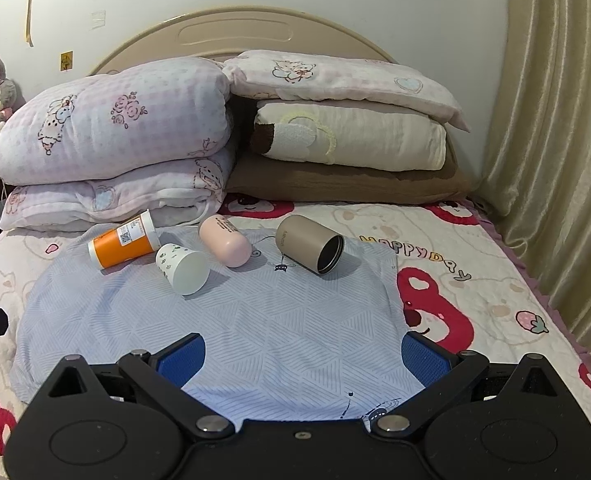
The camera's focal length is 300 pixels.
Prompt: distance from the spot at (253,241) to the pink cup at (226,246)? Answer in millimetres.
Response: 99 millimetres

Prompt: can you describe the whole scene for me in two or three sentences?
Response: a bed with a cartoon-print sheet has pillows and folded bedding piled up near the headboard. four cup-like containers in orange, white, pink and taupe lie on their sides on a light blue cloth. a black gripper with blue pads is in the foreground, and a beige curtain hangs on the right.

Prompt: How far into the scene is the orange cup at (124,244), counting from the camera? Answer in millimetres.
Response: 483 millimetres

Prompt: Based on this photo, what's the distance between the orange cup at (124,244) and the taupe cup at (309,244)? Answer in millimetres.
Response: 325 millimetres

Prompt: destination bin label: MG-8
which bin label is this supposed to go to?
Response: it should go to the bin labeled MG-8.

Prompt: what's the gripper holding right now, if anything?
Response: nothing, it's open and empty

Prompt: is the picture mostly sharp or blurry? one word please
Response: sharp

